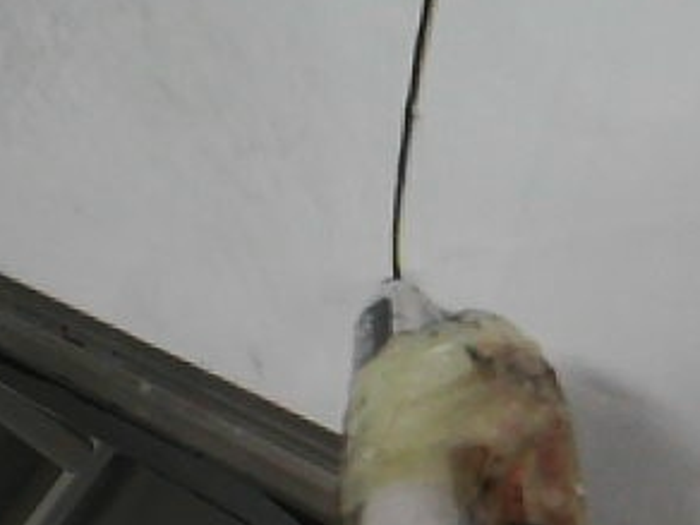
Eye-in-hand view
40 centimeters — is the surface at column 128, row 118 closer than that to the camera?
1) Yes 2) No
1)
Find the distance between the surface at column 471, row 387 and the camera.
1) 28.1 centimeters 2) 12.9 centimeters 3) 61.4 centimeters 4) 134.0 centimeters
2)
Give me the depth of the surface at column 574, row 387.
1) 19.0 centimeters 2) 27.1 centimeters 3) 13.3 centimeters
1)
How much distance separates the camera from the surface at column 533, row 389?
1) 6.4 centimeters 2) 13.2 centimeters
2)
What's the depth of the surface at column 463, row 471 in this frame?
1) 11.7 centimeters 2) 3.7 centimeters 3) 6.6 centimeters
1)
